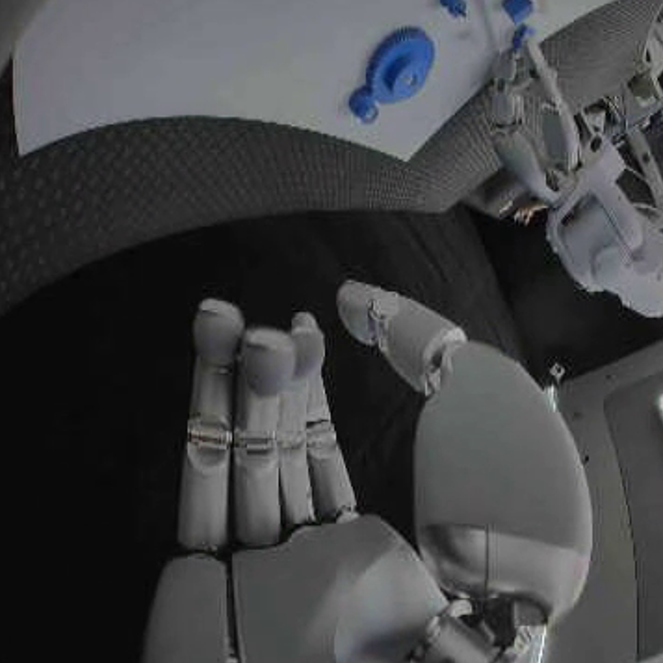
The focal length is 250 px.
Q: If I'm looking through this camera, how far away is the spot at x=387, y=194, in mm? No need to be exact. Number only.
A: 399
Q: The spot at x=184, y=207 and the spot at x=396, y=197: which is further from the camera?
A: spot at x=396, y=197
Q: Which of these two is further from the camera: the spot at x=498, y=203, the spot at x=169, y=173?
A: spot at x=498, y=203
Q: depth of the spot at x=281, y=123
Report lengths in mm. No need to be exact. Number only.
A: 175
Q: From the camera, how far is the spot at x=387, y=112, in mm? No need to be exact. Number only.
A: 218
